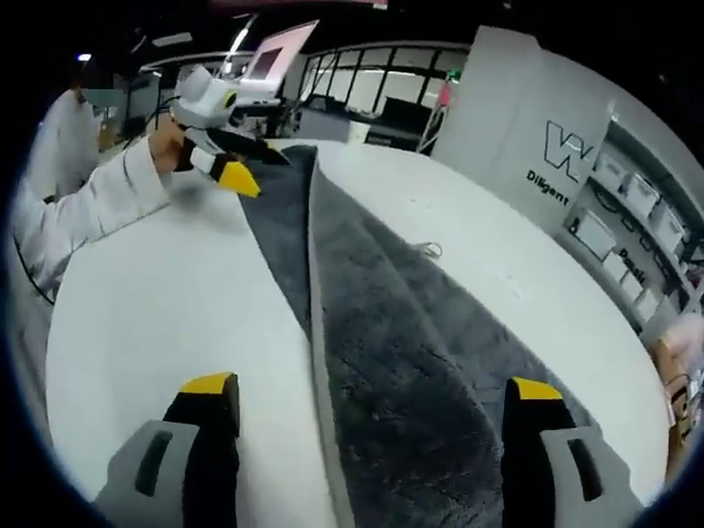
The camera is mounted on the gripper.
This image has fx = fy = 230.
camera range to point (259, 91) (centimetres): 43
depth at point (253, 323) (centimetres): 15
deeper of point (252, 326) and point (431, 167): point (431, 167)
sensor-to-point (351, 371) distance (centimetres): 15
